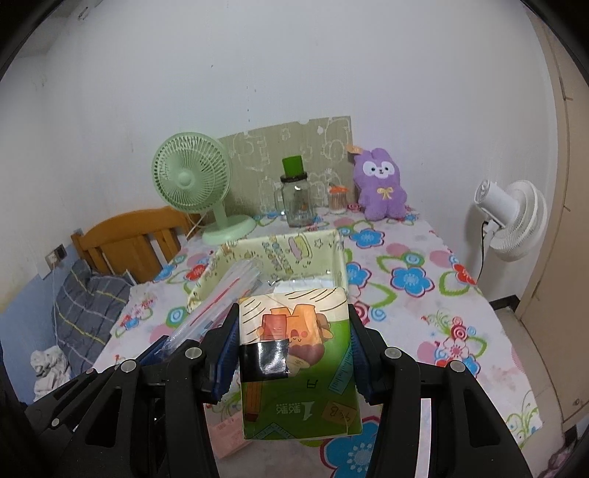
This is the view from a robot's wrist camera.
### What's the distance from my viewpoint to the tissue pack @ <295, 360>? I need it in m. Return JSON.
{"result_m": 0.087}

### How far away from the viewer does the table @ <423, 294> sit? I need it in m. Return JSON.
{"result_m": 0.317}

### Is the point at <369, 248> nearer than 0.6 metres to the camera or not? Return JSON.
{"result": true}

### Which is farther out, the point at <353, 337> or the point at <476, 177>? Return JSON.
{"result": "point at <476, 177>"}

### Judging by depth only, is the point at <401, 164> nearer to the viewer than the point at <300, 161>? Return JSON.
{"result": false}

### Estimate how far the table @ <423, 294> lies from the tissue pack @ <295, 360> in the physical scene. I need it in m. Return JSON.
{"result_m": 0.312}

### What depth would a depth sensor at the camera report for the point at <139, 106>? I need it in m. Return JSON.
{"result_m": 0.553}

